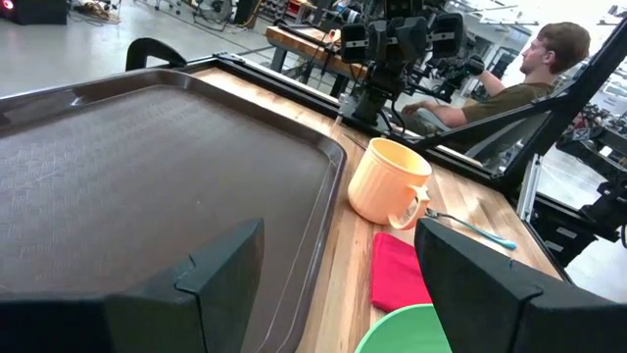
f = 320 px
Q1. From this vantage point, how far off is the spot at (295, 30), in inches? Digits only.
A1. 72.4

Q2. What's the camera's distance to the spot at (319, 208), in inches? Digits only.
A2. 15.3

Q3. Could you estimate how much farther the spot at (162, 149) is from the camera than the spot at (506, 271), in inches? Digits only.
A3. 12.2

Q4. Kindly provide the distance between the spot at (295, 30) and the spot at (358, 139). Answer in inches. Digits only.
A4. 55.8

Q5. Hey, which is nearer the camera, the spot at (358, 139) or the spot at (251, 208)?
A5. spot at (251, 208)

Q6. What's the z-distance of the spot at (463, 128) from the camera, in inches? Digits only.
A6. 27.5

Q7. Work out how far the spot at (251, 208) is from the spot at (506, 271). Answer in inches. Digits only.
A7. 11.9

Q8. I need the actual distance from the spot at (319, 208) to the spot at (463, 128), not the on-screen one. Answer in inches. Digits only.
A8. 18.5

